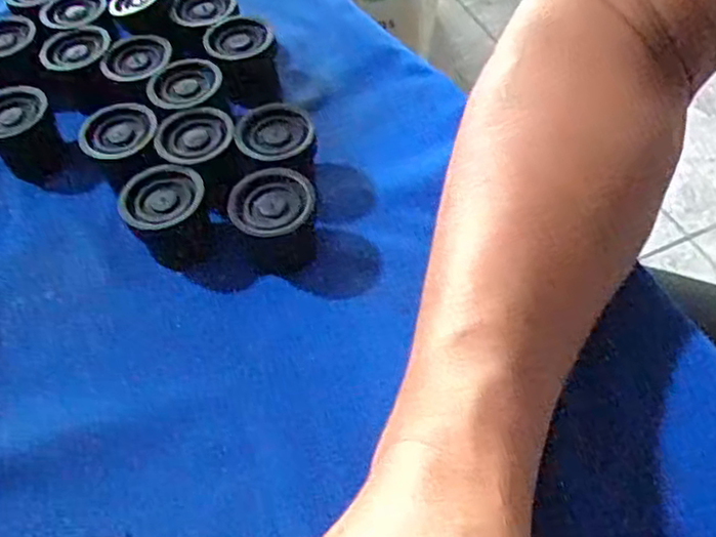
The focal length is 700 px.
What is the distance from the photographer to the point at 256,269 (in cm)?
30.3

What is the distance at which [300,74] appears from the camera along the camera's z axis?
365mm

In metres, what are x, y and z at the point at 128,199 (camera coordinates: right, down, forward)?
(-0.094, -0.028, 0.290)

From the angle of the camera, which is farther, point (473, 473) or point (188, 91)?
point (188, 91)

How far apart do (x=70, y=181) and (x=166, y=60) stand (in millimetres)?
74

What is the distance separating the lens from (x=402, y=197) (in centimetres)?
32.2

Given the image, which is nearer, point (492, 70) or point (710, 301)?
point (492, 70)

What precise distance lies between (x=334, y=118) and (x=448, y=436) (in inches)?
8.10

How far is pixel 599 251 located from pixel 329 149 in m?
0.143

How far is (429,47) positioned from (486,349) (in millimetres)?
1226

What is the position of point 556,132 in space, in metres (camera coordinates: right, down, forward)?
(0.072, -0.049, 0.255)

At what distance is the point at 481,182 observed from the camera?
24.7 centimetres

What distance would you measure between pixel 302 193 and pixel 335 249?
31 mm

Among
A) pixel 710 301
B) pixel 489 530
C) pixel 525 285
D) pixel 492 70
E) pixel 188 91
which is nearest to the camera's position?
pixel 489 530

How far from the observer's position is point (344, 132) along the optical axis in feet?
1.133

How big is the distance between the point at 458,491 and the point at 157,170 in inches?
7.50

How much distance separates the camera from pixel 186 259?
0.308 m

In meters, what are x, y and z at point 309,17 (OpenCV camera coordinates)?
(-0.026, -0.137, 0.386)

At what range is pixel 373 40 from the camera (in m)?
0.376

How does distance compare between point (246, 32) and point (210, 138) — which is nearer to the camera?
point (210, 138)

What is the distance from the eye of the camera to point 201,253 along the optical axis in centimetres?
30.8

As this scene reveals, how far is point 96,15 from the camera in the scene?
1.180 ft

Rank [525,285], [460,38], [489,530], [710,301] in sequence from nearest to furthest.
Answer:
[489,530] → [525,285] → [710,301] → [460,38]
